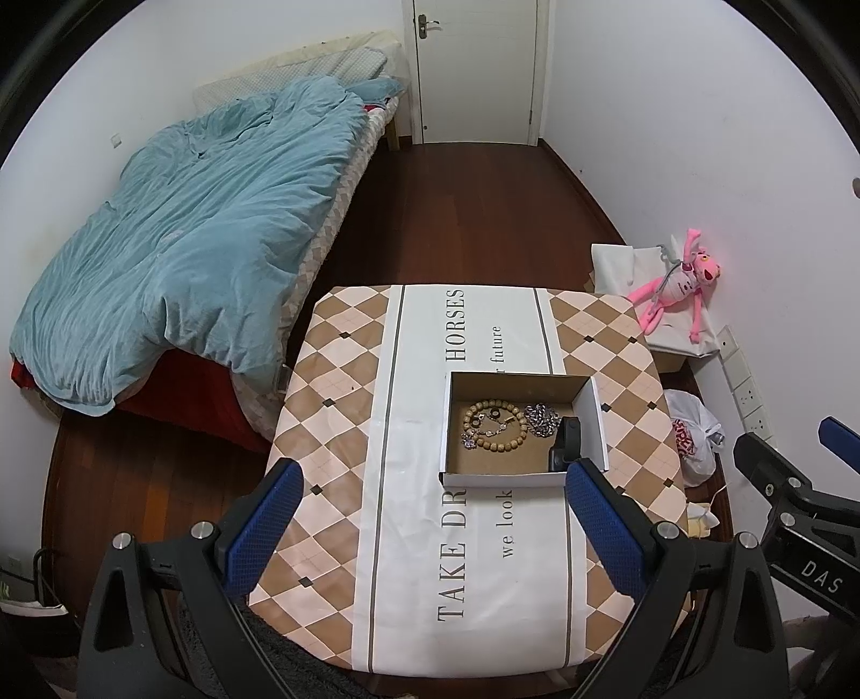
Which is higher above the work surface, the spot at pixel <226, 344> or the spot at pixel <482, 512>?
The spot at pixel <226, 344>
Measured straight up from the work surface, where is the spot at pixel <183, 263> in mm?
166 mm
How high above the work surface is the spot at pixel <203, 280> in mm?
142 mm
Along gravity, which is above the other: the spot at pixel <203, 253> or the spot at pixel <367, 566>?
The spot at pixel <203, 253>
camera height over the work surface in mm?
391 mm
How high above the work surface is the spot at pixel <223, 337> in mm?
79 mm
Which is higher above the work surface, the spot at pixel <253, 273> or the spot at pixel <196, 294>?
The spot at pixel <196, 294>
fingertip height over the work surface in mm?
263 mm
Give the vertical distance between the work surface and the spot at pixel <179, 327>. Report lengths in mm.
115 mm
